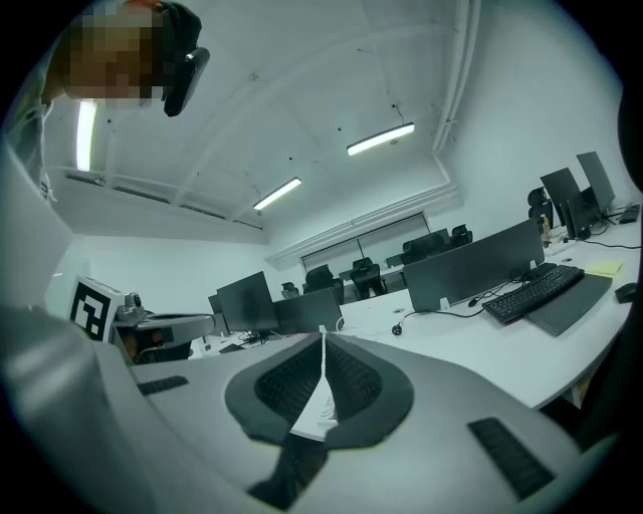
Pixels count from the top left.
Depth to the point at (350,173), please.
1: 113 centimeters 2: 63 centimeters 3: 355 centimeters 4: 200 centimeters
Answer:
3
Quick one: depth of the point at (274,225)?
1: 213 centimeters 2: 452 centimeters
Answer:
2
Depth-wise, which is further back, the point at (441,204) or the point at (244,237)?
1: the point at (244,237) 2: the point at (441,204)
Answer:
1
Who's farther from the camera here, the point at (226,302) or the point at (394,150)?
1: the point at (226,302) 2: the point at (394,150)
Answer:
2
